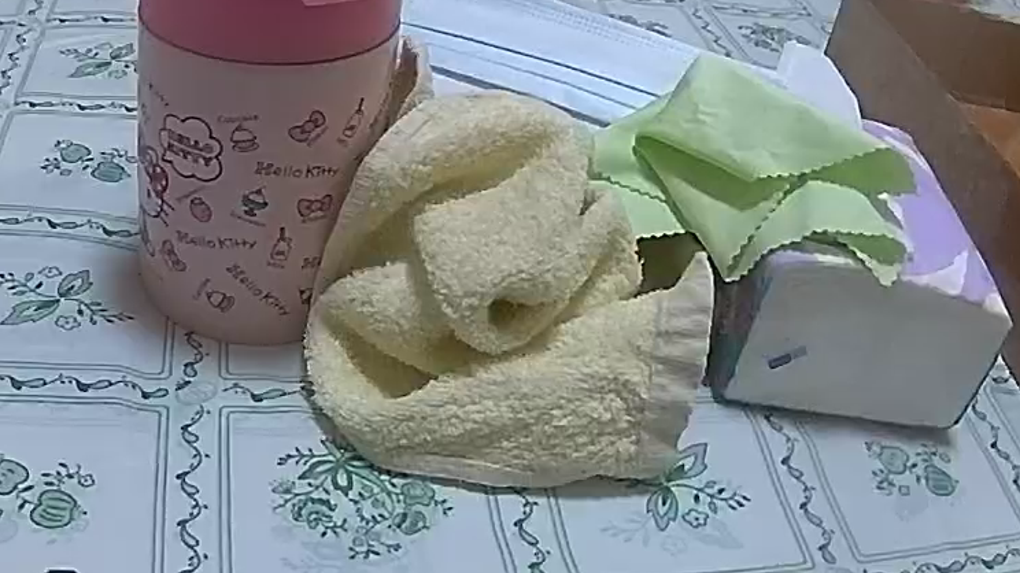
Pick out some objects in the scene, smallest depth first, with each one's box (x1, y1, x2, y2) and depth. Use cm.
yellow towel: [306, 93, 713, 485], 29.8 cm
tissue box: [707, 122, 1010, 428], 33.0 cm
green cloth: [592, 55, 914, 281], 33.7 cm

